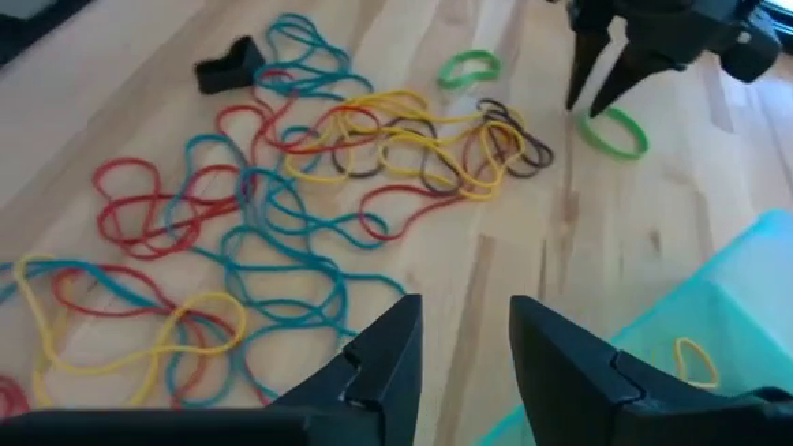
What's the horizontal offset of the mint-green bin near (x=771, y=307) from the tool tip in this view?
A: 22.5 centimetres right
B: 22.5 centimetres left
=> A
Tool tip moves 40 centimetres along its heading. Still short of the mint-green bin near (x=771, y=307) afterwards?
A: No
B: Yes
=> A
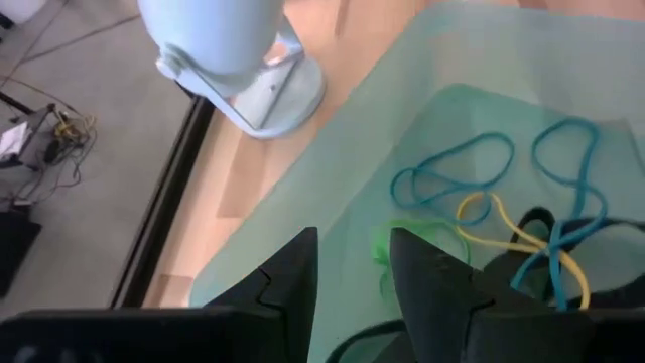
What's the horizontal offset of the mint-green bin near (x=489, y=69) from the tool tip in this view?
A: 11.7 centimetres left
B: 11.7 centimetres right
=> B
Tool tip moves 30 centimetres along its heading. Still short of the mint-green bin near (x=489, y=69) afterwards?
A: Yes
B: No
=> B
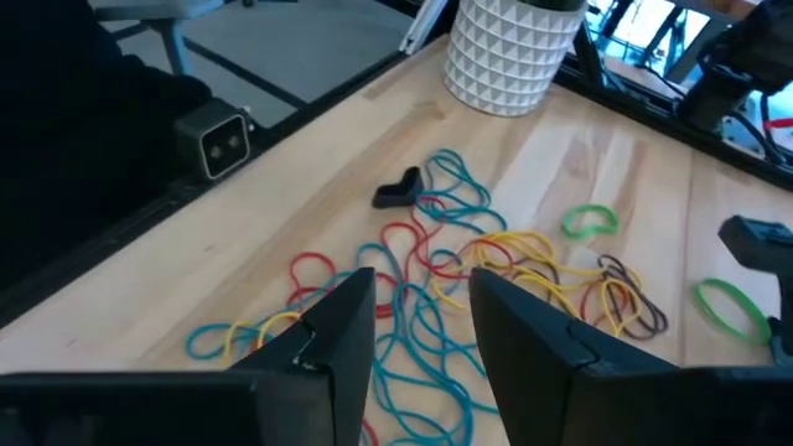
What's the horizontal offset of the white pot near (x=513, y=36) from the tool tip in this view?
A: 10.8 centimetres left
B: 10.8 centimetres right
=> B
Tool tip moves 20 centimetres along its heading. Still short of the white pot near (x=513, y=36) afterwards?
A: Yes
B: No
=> A
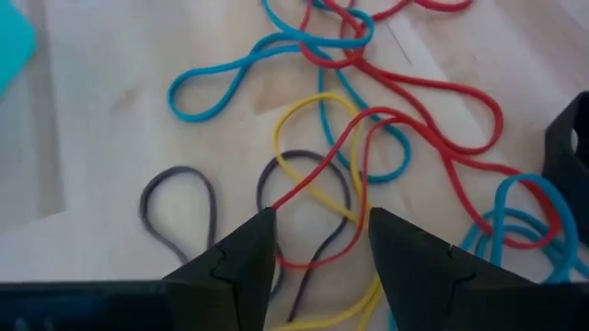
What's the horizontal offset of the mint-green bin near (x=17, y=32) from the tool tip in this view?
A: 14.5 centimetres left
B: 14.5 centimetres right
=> A
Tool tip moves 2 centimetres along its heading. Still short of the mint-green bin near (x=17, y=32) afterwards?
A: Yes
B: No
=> A
